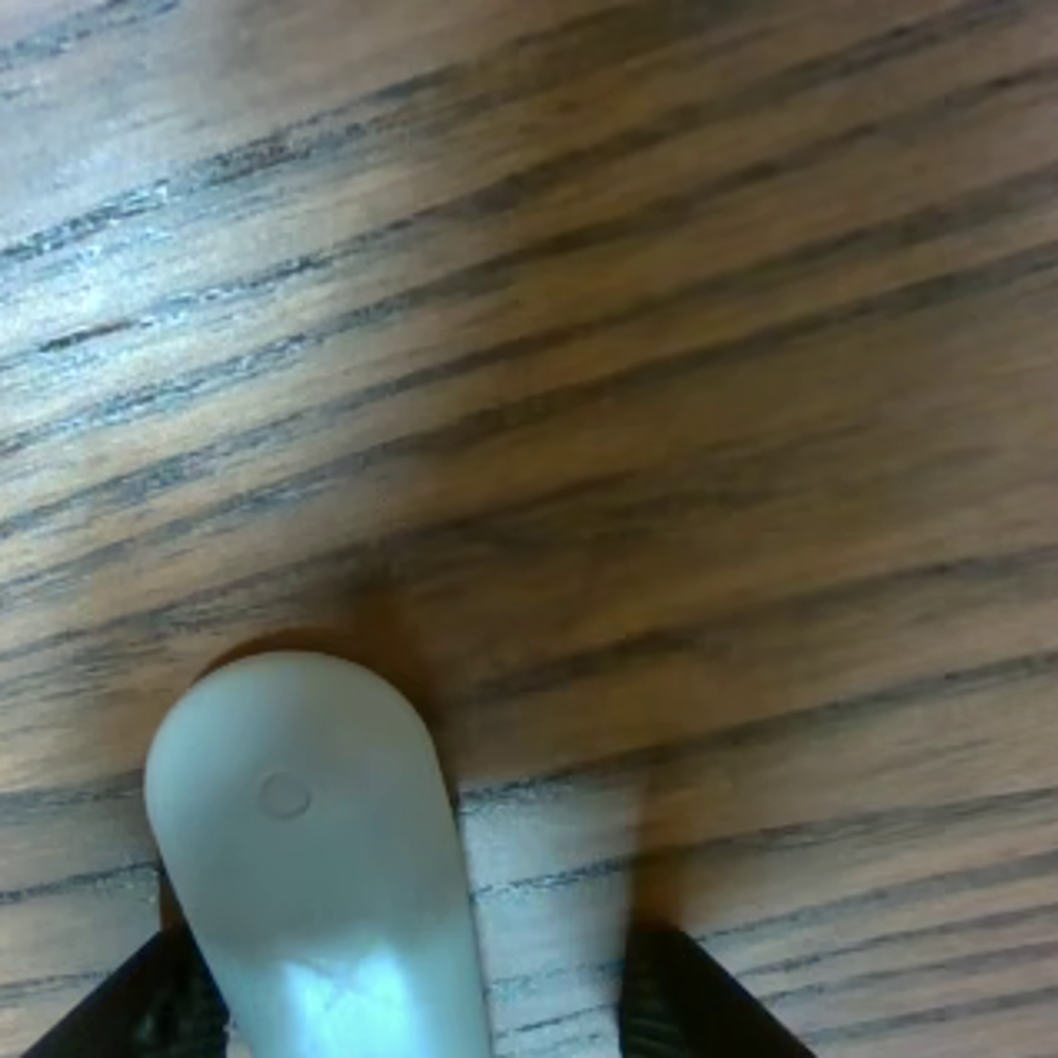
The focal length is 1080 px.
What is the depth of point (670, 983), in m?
0.080
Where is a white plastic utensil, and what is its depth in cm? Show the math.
Position in the image: (297, 796)
Endpoints: (211, 969), (468, 901)
Size in pixels = √((468 − 211)² + (969 − 901)²) = 266 px
Real size ≈ 2.1 cm
Depth = focal length × real size / size in pixels = 1080 × 2.1 / 266 = 8.5 cm
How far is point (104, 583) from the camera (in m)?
0.080
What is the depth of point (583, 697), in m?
0.084
